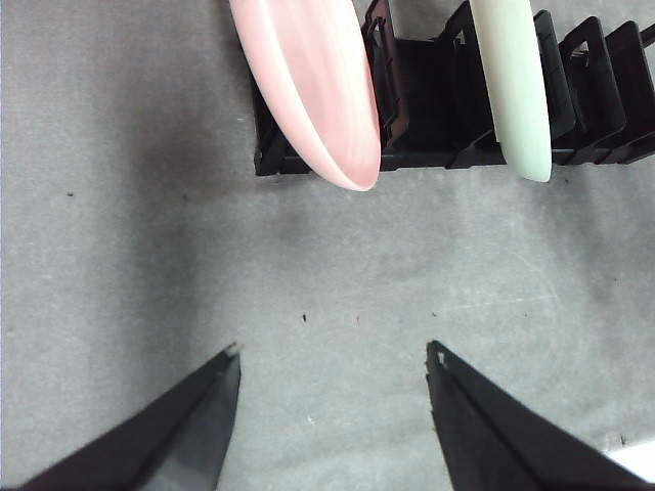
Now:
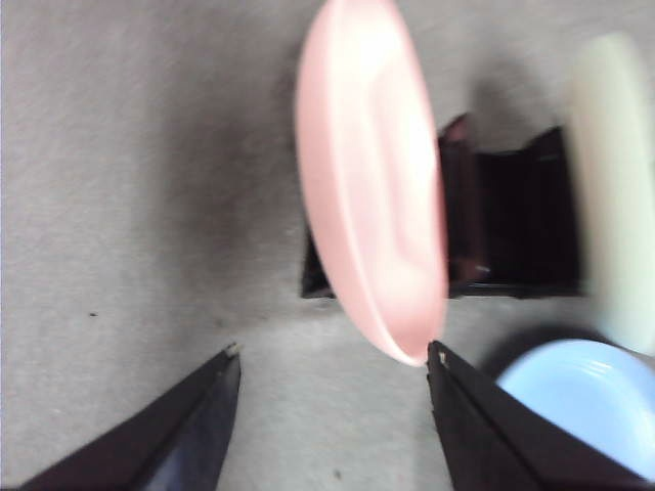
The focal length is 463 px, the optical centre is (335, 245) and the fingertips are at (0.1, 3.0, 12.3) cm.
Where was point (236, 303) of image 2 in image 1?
[198, 181]
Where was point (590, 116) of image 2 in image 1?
out of view
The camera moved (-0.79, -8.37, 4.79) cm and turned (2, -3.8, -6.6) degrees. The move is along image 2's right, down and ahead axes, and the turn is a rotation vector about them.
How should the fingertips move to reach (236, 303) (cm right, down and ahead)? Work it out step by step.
Same point in image 1: (198, 181)
Lens distortion: small
With the camera's turn undone = (198, 181) rotated by (-2, 3.8, 6.6) degrees = (238, 185)
Parallax in y = 185 - 303 = -118 px
Pixels from centre = 185 - 245 = -60 px
Depth = (focal length × move down - pixels from centre × move ahead) / parallax = (463 × (-8.37) - (-60) × 4.79) / (-118) = (-3875.31 - (-287.4)) / (-118) = -3587.91 / (-118) = 30.4 cm
Right of the camera = (x - centre x) × depth / focal length = (236 - 335) × 30.4 / 463 = -6.5 cm
Down from the camera = (y - centre y) × depth / focal length = (303 - 245) × 30.4 / 463 = 3.8 cm
From the fingertips = (right, down, depth) - fingertips = (-6.5, 3.8, 30.4) - (0.1, 3.0, 12.3) = (-6.6, 0.8, 18.1) cm
Would the fingertips close on that exact spot? no
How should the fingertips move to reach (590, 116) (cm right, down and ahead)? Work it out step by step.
Same point in image 1: out of view, so can't triangulate
Estimated depth ≈ 25.3 cm
Right of the camera = (x - centre x) × depth / focal length = (590 - 335) × 25.3 / 463 = 13.9 cm
Down from the camera = (y - centre y) × depth / focal length = (116 - 245) × 25.3 / 463 = -7.0 cm
From the fingertips = (right, down, depth) - fingertips = (13.9, -7.0, 25.3) - (0.1, 3.0, 12.3) = (13.8, -10.0, 13.0) cm
Would the fingertips close on that exact spot? no
